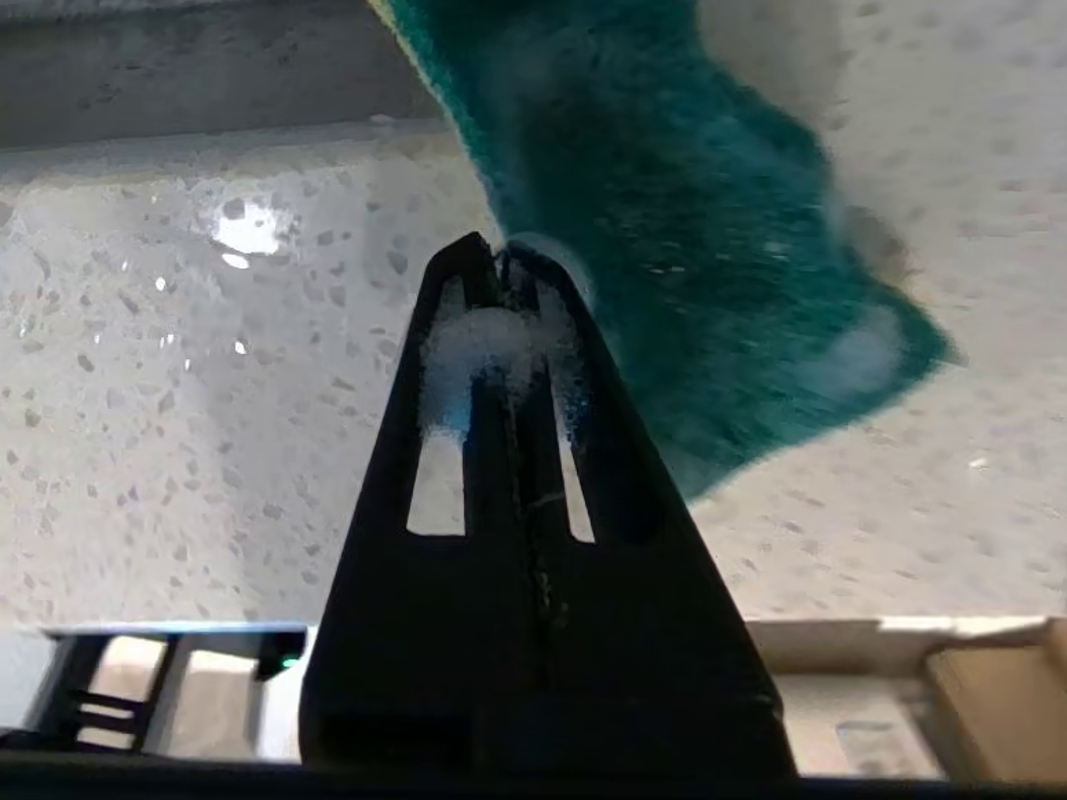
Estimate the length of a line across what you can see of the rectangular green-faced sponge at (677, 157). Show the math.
Real size ~ 4.4 cm
Opposite edges: (514, 243), (777, 106)
Size in the image = sqrt((777 - 514)**2 + (243 - 106)**2) = 297 px
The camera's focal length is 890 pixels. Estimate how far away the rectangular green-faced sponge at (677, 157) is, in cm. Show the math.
Depth = focal length * real size / size in the image = 890 * 4.4 / 297 = 13.2 cm
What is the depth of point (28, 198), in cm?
15.4
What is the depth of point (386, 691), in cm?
6.8
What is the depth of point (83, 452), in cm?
17.1
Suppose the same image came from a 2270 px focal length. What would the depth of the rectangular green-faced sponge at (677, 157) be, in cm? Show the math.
Depth = focal length * real size / size in the image = 2270 * 4.4 / 297 = 33.6 cm
